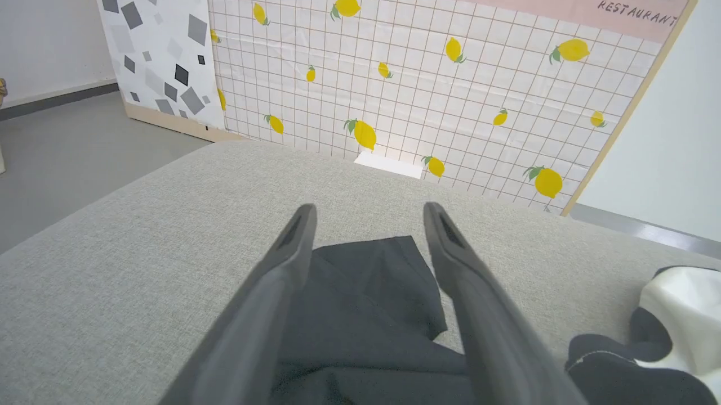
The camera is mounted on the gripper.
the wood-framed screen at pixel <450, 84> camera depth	80.1 cm
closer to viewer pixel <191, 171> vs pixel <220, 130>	pixel <191, 171>
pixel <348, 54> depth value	84.6 cm
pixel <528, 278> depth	26.8 cm
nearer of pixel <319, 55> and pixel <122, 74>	pixel <319, 55>
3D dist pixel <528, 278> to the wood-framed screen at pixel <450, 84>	67.4 cm
